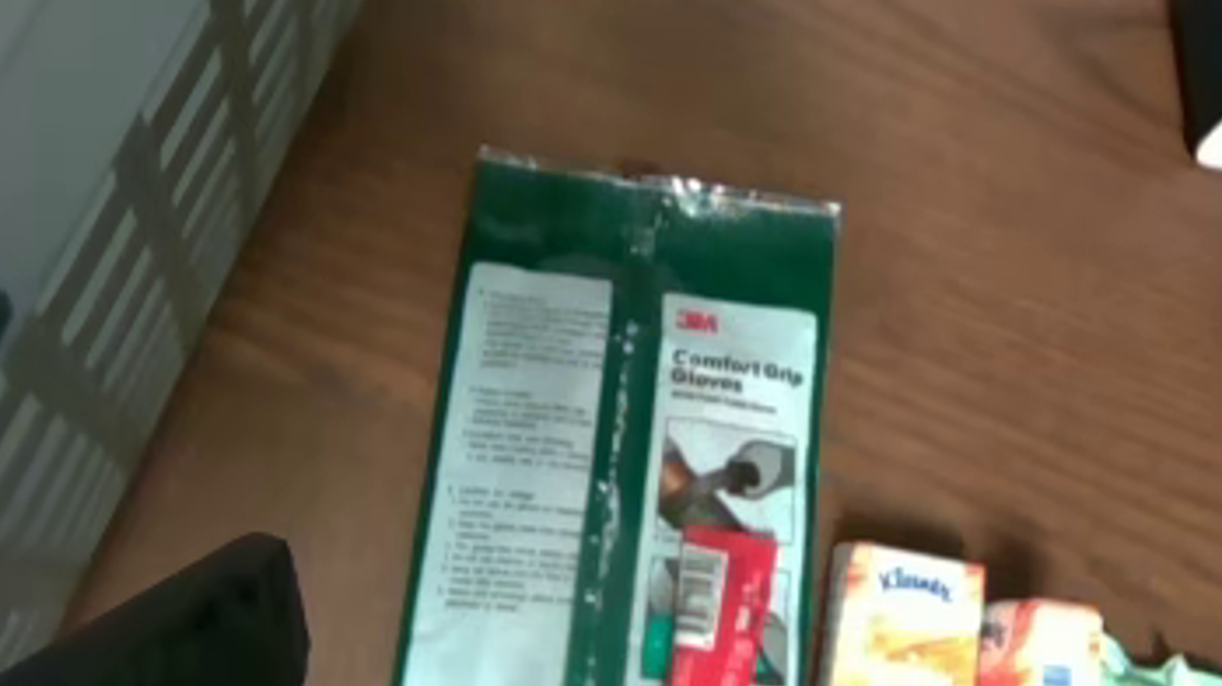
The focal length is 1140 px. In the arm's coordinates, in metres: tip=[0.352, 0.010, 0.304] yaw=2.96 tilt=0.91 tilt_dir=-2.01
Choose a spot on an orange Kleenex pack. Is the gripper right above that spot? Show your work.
Orange Kleenex pack: pixel (957, 673)
Where the gripper would land: (468, 662)
Error right in the picture ≈ 0.158 m
Error up in the picture ≈ -0.001 m
Picture right, in the arm's axes = (cos(yaw), sin(yaw)) = (cos(2.96), sin(2.96)) = (-0.984, 0.181)
Picture up, in the arm's axes = (-sin(yaw), cos(yaw)) = (-0.181, -0.984)
Move = error right × picture right + error up × picture up = 0.158 × (-0.984, 0.181) + (-0.001) × (-0.181, -0.984) = (-0.155, 0.030) m
Target = tip + move = (0.352, 0.010) + (-0.155, 0.030) = (0.197, 0.040) m
Distance to move = √((-0.155)² + 0.030²) = 0.158 m
Lined up (within 0.02 m)? 0.158 ≥ 0.02, so no
